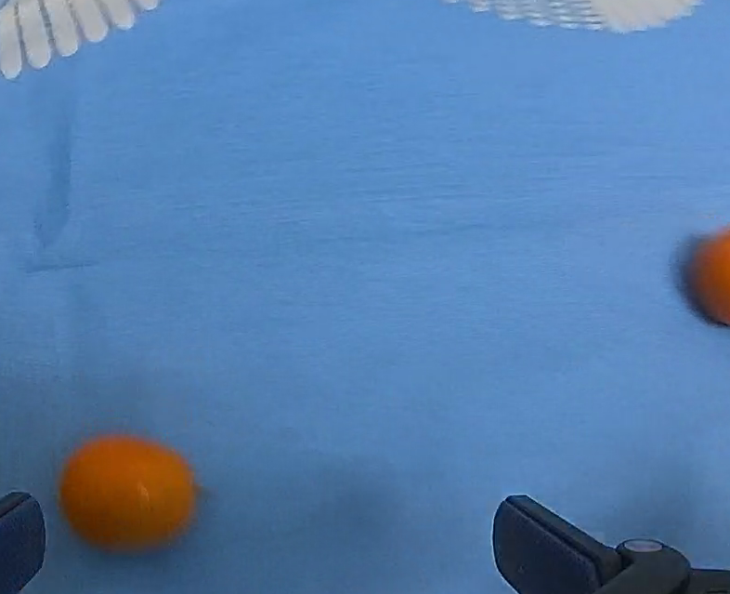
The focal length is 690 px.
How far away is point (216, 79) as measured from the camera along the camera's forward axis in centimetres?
27.9

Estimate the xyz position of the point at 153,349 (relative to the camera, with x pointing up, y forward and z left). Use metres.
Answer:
(-0.017, 0.223, 0.070)

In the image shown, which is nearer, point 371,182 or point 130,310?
point 130,310

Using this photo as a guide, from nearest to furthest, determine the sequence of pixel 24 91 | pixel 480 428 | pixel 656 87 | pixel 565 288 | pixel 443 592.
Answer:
pixel 443 592 < pixel 480 428 < pixel 565 288 < pixel 24 91 < pixel 656 87

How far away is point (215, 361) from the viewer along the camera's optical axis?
8.78 inches

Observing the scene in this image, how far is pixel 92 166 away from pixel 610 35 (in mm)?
256

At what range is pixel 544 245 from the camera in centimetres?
25.6

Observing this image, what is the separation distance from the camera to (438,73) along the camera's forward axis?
0.958ft

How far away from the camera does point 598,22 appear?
0.323 metres

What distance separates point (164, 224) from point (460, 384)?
0.120 metres

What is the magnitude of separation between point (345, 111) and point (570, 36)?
129 millimetres

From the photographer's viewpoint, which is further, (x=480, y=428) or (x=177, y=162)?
(x=177, y=162)

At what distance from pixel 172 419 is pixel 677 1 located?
346 mm

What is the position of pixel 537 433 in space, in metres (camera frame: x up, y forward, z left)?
(-0.044, 0.222, -0.058)

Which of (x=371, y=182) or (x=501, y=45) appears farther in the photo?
(x=501, y=45)

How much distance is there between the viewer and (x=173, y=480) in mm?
186

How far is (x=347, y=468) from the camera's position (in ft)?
0.692

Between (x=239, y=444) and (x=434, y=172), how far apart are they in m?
0.128

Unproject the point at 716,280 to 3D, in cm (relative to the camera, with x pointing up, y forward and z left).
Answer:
(0.8, 24.3, -13.7)

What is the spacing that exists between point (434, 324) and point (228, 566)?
0.105m

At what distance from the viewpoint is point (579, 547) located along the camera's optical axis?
0.346 ft

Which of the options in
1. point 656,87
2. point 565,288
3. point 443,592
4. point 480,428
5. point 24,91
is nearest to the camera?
point 443,592

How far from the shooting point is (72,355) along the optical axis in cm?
21.9
